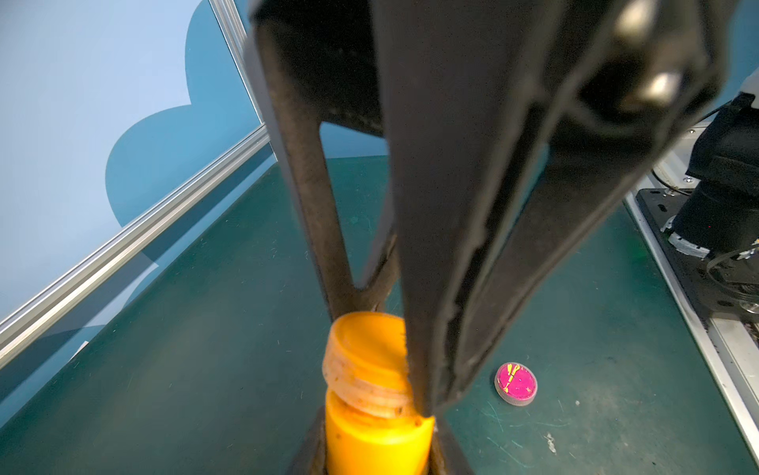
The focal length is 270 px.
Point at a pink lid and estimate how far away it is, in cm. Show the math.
Pixel: (516, 383)
Endpoints: (506, 402), (524, 366)
Apparent size = √((524 − 506)² + (402 − 366)²) = 40 px
True size ≈ 3.6 cm
Depth = focal length × true size / apparent size = 270 × 3.6 / 40 = 24.3 cm
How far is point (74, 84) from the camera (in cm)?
35.8
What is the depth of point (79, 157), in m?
0.37
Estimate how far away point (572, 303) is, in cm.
28.8
